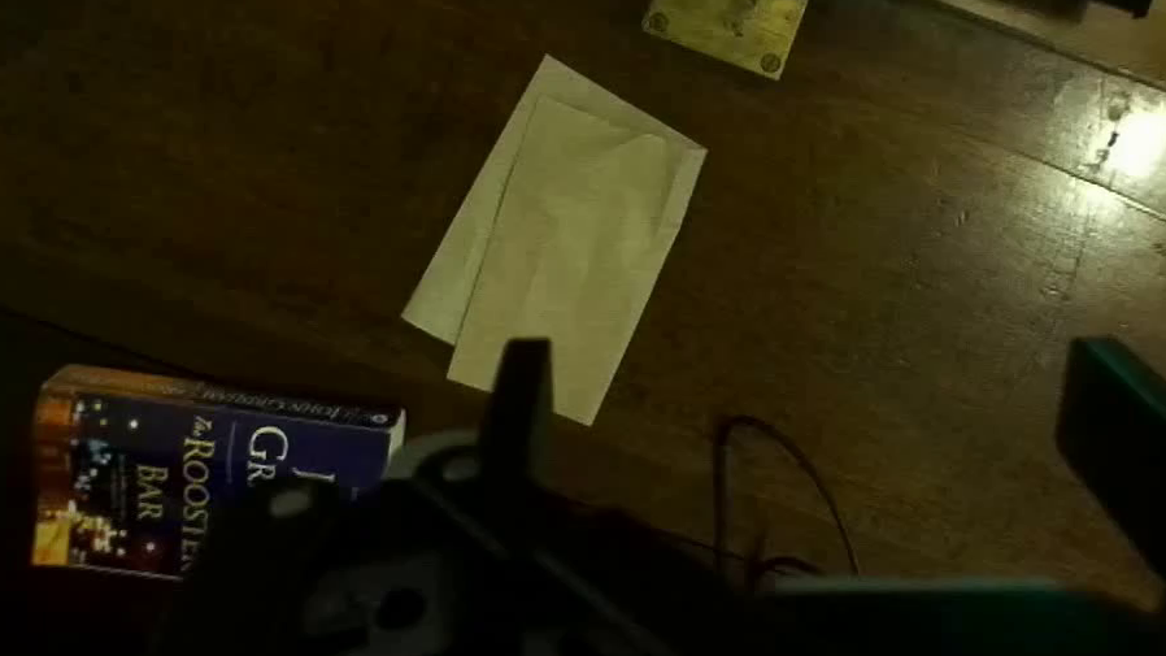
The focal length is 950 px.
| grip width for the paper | 11.4 cm. |
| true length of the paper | 17.8 cm. |
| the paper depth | 52.6 cm. |
